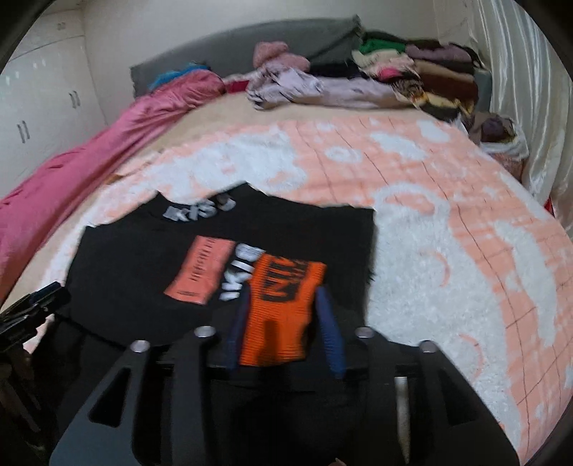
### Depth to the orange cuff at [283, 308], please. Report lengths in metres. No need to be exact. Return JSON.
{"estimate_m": 0.14}

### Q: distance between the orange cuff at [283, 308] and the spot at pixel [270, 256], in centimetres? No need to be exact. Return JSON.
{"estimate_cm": 5}

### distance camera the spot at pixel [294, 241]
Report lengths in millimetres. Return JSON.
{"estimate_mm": 189}

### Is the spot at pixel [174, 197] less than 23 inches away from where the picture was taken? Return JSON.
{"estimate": true}

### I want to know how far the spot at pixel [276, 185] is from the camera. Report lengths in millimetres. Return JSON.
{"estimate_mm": 286}

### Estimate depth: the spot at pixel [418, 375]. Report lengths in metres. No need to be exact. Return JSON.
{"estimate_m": 0.05}

